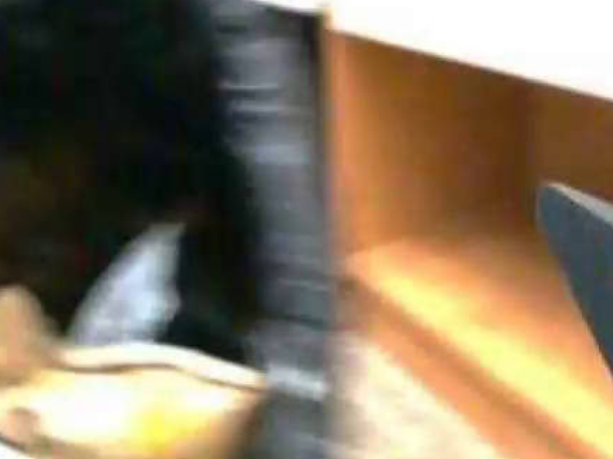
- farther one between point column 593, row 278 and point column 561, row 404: Point column 561, row 404.
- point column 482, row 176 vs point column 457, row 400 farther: Point column 482, row 176.
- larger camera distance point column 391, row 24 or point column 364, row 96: Point column 364, row 96.
